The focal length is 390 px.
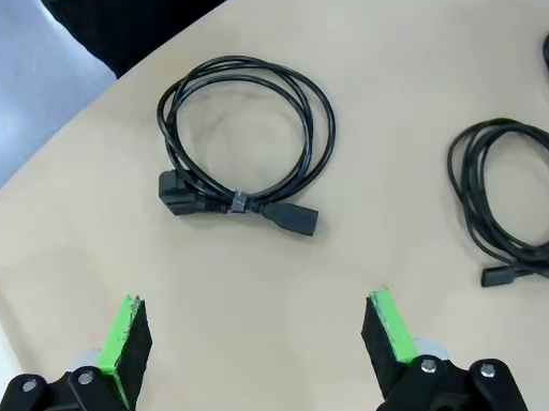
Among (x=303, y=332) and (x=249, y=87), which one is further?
(x=249, y=87)

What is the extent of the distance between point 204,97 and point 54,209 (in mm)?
203

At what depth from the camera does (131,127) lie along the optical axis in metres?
0.390

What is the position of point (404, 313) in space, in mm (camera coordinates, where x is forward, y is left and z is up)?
(317, -113, -93)

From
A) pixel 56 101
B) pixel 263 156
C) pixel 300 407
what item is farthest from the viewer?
pixel 56 101

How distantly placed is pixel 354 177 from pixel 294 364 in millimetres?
175

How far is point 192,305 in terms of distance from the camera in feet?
1.102

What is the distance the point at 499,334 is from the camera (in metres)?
0.302

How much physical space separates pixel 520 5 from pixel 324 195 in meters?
0.379

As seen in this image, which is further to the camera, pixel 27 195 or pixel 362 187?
pixel 27 195

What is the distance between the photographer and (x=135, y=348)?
121 mm

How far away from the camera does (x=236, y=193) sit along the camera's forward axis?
0.332 metres

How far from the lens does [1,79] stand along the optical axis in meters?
1.597

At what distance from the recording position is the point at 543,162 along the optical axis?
0.338 meters

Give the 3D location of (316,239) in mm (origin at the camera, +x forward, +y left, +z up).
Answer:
(341, -37, -30)

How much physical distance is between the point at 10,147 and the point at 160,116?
158.9 cm

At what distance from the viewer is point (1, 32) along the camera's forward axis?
1.702m
